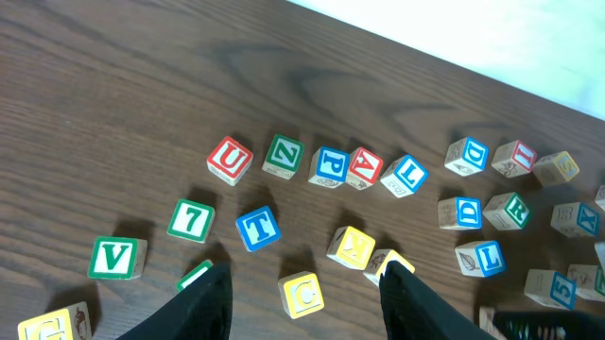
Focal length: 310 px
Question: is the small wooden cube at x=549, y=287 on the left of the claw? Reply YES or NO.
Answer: NO

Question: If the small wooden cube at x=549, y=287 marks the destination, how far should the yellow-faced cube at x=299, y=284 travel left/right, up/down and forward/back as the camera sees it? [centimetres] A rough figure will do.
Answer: right by 26 / down by 3 / forward by 6

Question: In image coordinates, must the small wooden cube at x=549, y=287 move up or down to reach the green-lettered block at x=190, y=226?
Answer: up

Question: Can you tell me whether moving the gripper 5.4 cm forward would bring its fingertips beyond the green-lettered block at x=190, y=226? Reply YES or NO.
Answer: NO

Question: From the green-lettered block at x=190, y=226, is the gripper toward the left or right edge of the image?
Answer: right

